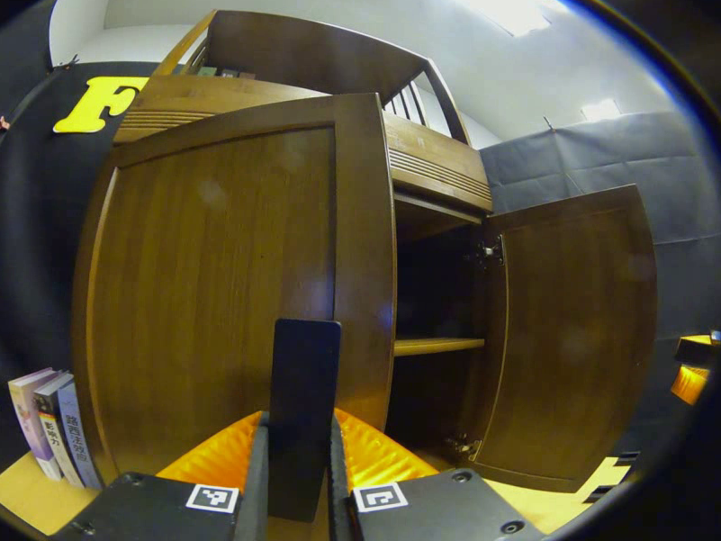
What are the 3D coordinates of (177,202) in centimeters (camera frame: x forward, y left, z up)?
(17.2, 12.9, 5.9)

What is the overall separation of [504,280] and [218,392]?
1.394 feet

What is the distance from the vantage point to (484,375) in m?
0.42

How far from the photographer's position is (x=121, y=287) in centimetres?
16.5

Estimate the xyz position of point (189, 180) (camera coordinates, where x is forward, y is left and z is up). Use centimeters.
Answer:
(17.4, 12.1, 7.8)

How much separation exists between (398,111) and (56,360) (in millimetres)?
1247

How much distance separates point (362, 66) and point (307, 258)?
787 millimetres

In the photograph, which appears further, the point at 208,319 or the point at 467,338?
the point at 467,338

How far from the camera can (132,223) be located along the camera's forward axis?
0.17 meters

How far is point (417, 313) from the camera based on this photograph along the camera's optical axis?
613 millimetres

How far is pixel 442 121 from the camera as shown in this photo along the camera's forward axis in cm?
184.5

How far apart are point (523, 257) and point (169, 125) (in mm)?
513

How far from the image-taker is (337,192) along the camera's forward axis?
16.1cm

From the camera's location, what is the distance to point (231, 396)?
146 mm

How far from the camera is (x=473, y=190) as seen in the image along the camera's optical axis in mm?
452

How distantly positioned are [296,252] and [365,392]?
0.310 ft

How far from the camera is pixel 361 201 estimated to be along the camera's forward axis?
15.7 cm

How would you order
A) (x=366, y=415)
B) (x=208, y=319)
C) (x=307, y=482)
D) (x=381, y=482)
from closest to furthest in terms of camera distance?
(x=381, y=482), (x=307, y=482), (x=366, y=415), (x=208, y=319)

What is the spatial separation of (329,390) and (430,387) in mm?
504

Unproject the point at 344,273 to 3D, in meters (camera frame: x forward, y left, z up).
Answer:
(0.153, 0.008, -0.002)

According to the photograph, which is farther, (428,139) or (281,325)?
(428,139)

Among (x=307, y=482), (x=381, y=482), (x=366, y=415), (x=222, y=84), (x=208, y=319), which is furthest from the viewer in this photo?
(x=222, y=84)

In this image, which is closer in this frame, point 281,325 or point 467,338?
point 281,325
